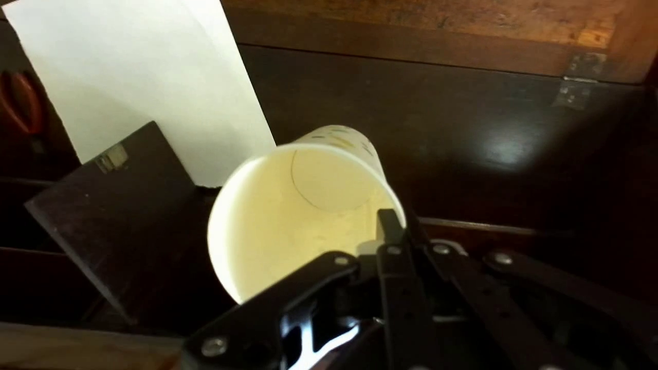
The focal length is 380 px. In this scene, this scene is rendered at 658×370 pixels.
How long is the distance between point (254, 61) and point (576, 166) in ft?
1.478

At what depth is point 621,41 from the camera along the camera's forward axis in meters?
0.436

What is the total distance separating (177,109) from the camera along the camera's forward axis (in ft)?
1.652

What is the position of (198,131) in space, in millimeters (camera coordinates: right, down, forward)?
(-182, -76, 518)

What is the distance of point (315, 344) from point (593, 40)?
0.497 m

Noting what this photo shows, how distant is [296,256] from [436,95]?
336 mm

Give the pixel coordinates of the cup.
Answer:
(308, 221)

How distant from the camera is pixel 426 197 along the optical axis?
552 mm

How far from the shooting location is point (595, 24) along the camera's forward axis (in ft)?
1.407

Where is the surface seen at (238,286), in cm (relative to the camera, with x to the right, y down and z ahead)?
(-4.4, 4.8, 18.0)

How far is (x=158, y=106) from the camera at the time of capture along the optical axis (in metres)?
0.504

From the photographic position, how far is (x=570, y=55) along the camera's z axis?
0.446 metres

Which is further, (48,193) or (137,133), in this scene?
(137,133)

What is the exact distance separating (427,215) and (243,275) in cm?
42.8

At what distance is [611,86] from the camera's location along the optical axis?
461 millimetres

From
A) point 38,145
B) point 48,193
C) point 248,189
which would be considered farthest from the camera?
point 38,145

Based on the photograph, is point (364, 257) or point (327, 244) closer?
point (364, 257)

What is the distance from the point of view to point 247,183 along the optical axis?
0.614ft
